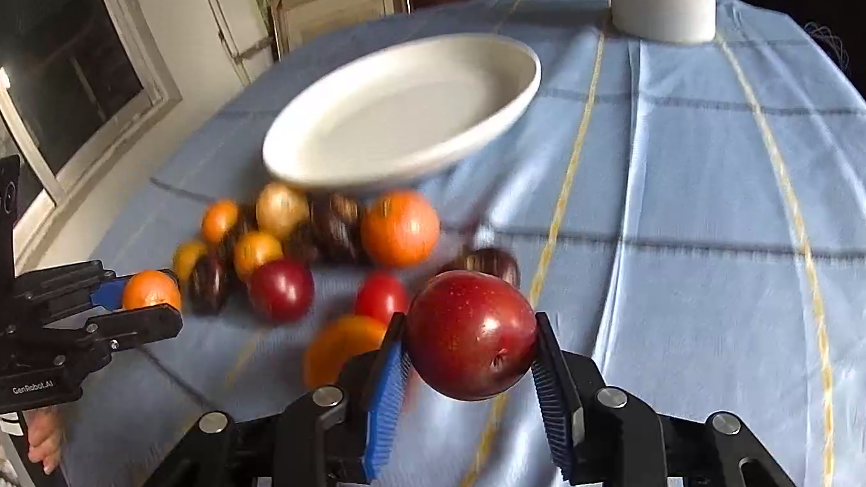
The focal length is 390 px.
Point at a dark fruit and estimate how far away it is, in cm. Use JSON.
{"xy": [470, 329], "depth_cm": 9.8}
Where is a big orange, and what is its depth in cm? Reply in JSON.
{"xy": [399, 229], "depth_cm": 20.8}
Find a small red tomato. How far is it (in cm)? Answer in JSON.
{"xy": [382, 295], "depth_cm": 18.7}
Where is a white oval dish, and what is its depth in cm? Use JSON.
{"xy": [399, 114], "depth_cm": 36.1}
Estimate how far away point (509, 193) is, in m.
0.251
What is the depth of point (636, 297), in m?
0.180
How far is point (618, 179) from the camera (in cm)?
24.2
